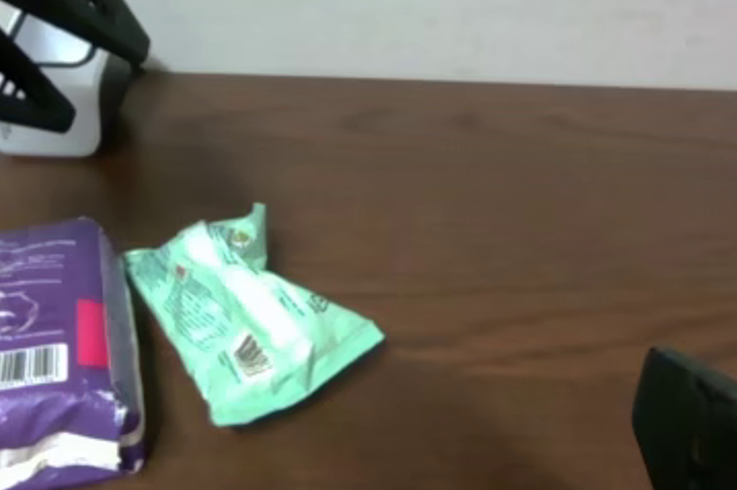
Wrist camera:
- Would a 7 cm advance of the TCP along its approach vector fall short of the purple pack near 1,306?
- yes
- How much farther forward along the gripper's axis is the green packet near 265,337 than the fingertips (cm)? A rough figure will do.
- 16 cm
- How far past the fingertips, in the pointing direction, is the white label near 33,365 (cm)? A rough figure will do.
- 12 cm
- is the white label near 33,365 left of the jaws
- yes
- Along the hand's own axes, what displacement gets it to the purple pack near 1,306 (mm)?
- left: 115 mm, then down: 87 mm, then forward: 149 mm
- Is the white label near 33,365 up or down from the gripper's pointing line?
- down
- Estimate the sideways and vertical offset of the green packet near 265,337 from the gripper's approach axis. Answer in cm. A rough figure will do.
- left: 1 cm, then down: 11 cm
